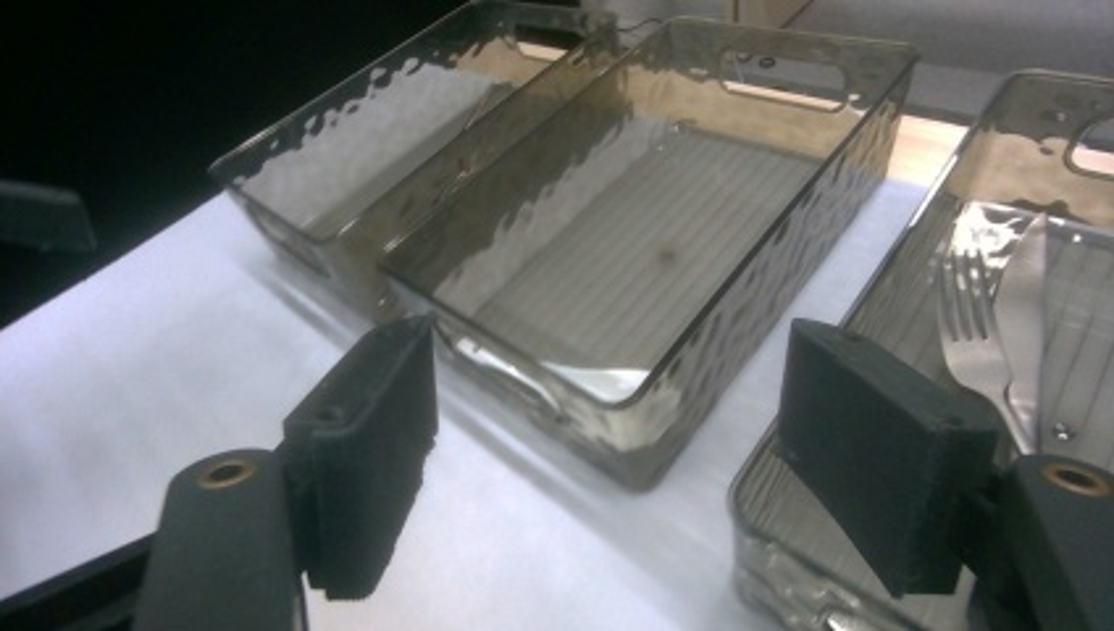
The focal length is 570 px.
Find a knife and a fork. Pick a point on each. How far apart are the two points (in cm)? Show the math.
Knife: pixel (1018, 303), depth: about 26.8 cm
Fork: pixel (976, 361), depth: about 25.5 cm
Difference in the image plane: about 4.0 cm
Depth difference = 26.8 - 25.5 = 1.3 cm
Straight-line distance = sqrt(difference in the image plane^2 + depth difference^2) = sqrt(4.0^2 + 1.3^2) = 4.2 cm
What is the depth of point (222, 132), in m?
0.554
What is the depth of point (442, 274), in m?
0.312
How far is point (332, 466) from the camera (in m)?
0.064
